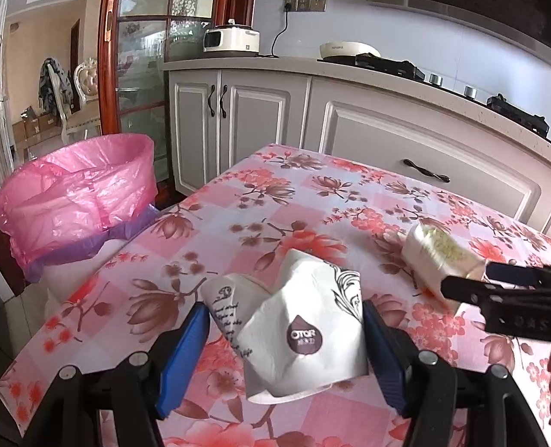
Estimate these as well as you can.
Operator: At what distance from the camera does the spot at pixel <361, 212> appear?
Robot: about 348 millimeters
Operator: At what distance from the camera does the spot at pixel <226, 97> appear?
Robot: about 880 millimeters
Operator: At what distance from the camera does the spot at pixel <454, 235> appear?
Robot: about 323 millimeters
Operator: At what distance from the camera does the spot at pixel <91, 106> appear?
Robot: about 2209 millimeters
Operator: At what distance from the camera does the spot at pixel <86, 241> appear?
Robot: about 230 millimeters
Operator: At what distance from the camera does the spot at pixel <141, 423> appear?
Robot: about 44 millimeters
